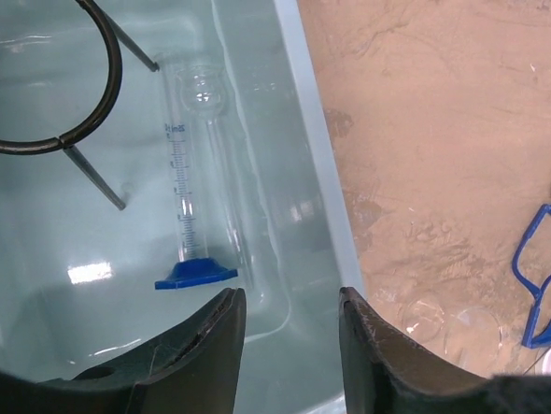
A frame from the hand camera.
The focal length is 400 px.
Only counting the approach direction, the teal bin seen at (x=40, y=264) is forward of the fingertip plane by 8.9 cm.
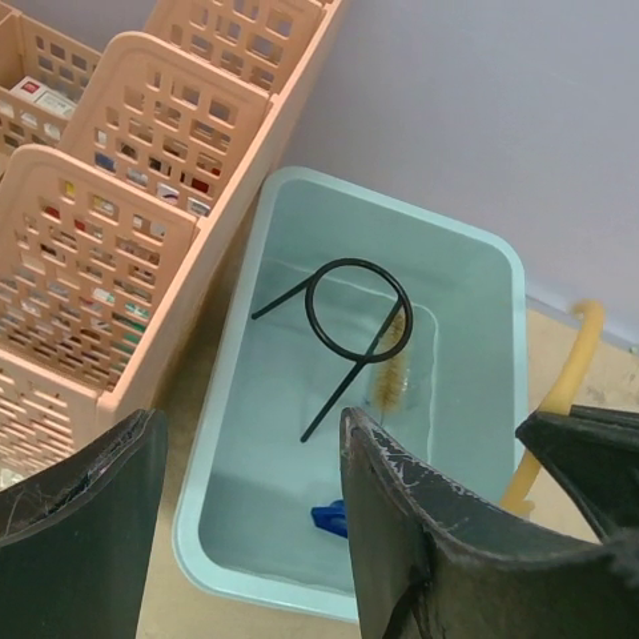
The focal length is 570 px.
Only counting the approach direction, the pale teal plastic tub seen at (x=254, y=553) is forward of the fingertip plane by 8.5 cm.
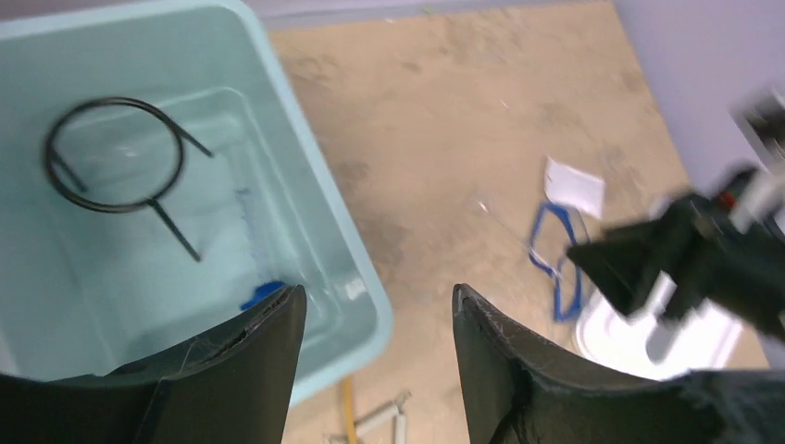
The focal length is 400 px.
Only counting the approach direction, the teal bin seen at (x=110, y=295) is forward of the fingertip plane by 10.7 cm.
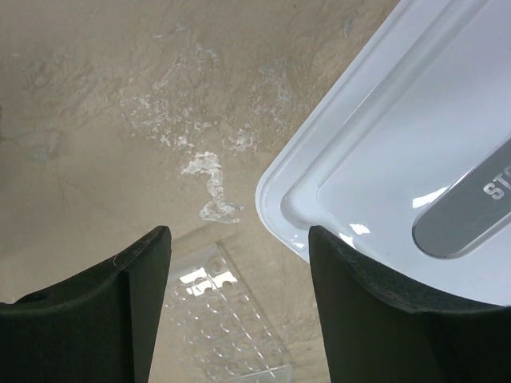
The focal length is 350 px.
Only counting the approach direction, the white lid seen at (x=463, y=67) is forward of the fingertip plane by 8.5 cm.
